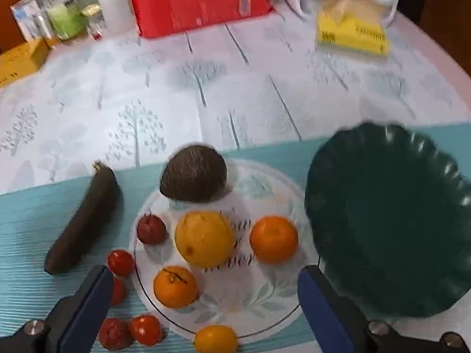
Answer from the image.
- Consider the white plate at pixel (247, 295). Is the green dish at pixel (397, 223) to its right or its left in the image?
[A] right
[B] left
- A
- In the frame, is the small orange at pixel (274, 237) to the right or to the left of the green dish at pixel (397, 223)?
[A] left
[B] right
- A
- Is the 30 mm opening of the gripper wide enough for the small orange at pixel (274, 237)?
[A] No
[B] Yes
- A
